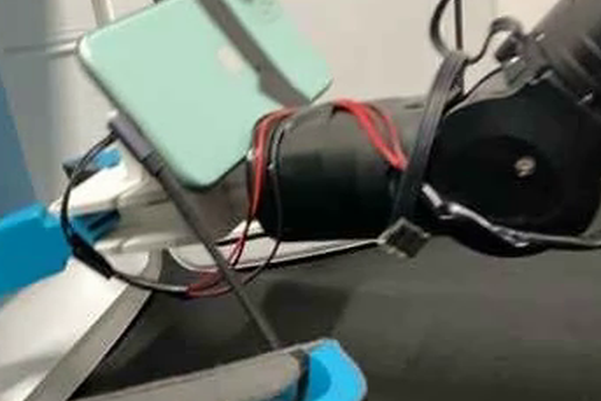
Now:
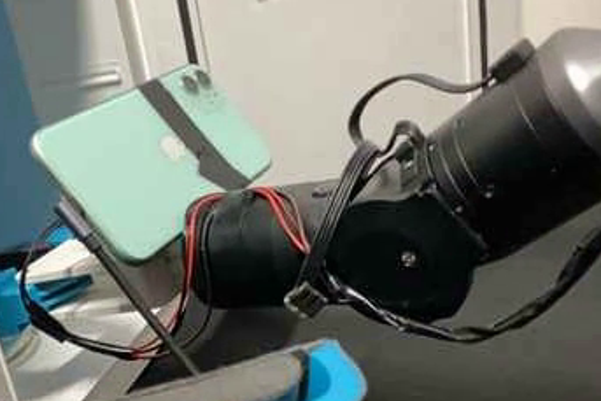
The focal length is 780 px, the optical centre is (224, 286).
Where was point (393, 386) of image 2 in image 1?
[367, 355]
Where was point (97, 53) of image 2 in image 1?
[63, 18]
